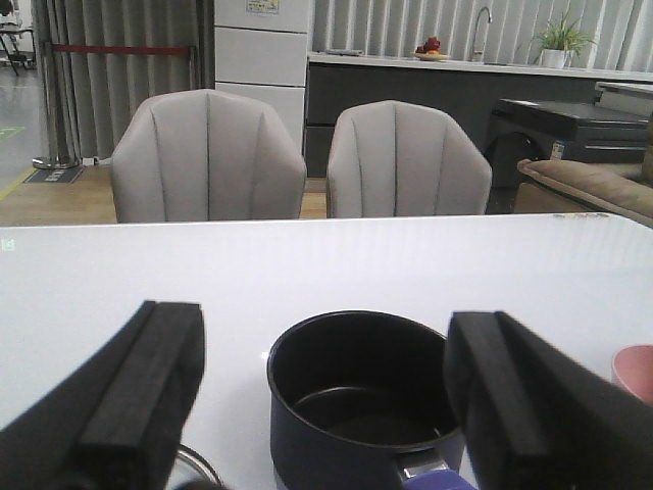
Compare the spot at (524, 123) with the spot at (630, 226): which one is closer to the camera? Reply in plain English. In the depth comparison of the spot at (524, 123) and the spot at (630, 226), the closer one is the spot at (630, 226).
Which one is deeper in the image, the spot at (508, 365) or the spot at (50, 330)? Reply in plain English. Of the spot at (50, 330) and the spot at (508, 365), the more remote from the camera is the spot at (50, 330).
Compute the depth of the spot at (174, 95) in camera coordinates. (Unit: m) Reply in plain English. In this image, the depth of the spot at (174, 95) is roughly 1.31 m.
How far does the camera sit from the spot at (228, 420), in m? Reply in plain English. Seen from the camera, the spot at (228, 420) lies at a depth of 0.45 m.
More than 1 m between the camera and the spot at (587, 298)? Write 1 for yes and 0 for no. 0
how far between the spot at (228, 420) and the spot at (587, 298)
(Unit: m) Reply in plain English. The actual distance between the spot at (228, 420) and the spot at (587, 298) is close to 0.55 m.
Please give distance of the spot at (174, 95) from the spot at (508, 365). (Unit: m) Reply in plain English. Between the spot at (174, 95) and the spot at (508, 365), the distance is 1.34 m.
